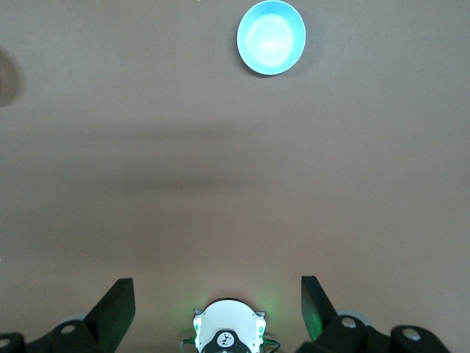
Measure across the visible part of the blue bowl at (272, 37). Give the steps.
Physical size ≈ 12.5 cm
Edge pixels: (236, 37), (305, 37)
Size in pixels = 305 - 236 = 69 px
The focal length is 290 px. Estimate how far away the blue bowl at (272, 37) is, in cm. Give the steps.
Depth = focal length · physical size / size in pixels = 290 · 12.5 / 69 = 52.5 cm
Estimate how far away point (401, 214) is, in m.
0.642
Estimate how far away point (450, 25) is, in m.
0.519
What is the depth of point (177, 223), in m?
0.673
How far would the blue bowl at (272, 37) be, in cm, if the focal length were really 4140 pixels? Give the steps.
Depth = focal length · physical size / size in pixels = 4140 · 12.5 / 69 = 750.0 cm
